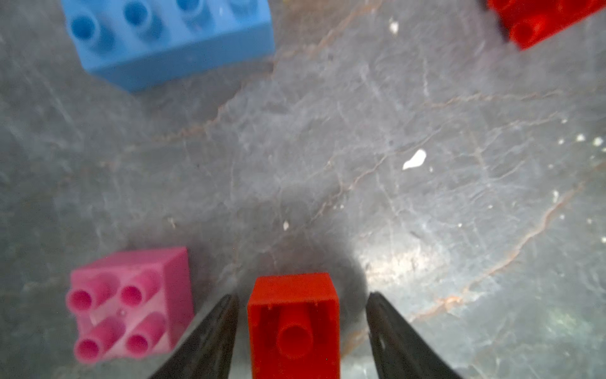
Operator: For this image, determine the depth of the blue brick at [171, 42]. Measure in m.
Robot: 0.070 m.
Operator: Say the depth of the point at [122, 251]. Measure in m.
Robot: 0.092 m.
Operator: Estimate the distance between the camera and the pink brick at [131, 305]. Measure in m.
Robot: 0.071 m.
Operator: The point at [437, 246] or the small red brick at [293, 324]: which one is nearer the camera?
Robot: The small red brick at [293, 324].
Operator: How much distance lies between the pink brick at [131, 305] and the blue brick at [171, 42], point to point in m?
Robot: 0.083 m.
Operator: Determine the distance from the point at [123, 163] to the small red brick at [293, 324]. Measure in m.
Robot: 0.092 m.
